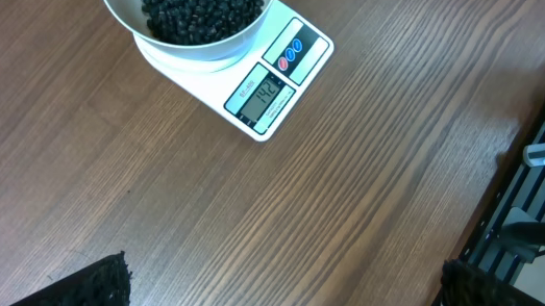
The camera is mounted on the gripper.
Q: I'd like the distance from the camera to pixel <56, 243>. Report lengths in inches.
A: 14.5 inches
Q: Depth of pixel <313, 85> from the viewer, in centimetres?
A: 40.9 centimetres
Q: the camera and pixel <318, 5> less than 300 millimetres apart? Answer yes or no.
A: no
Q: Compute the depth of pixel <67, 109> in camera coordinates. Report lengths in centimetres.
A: 39.4 centimetres
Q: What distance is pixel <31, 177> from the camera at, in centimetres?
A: 38.0 centimetres
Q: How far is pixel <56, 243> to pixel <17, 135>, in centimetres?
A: 12.7 centimetres
